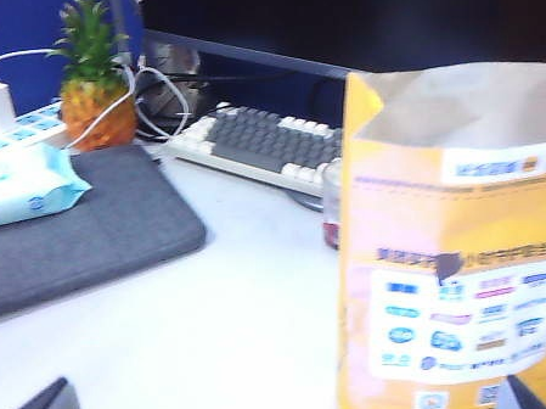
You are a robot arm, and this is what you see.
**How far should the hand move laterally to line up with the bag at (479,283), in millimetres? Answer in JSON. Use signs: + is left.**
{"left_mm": -84}

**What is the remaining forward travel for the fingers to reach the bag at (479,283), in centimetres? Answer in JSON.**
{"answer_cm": 17.2}

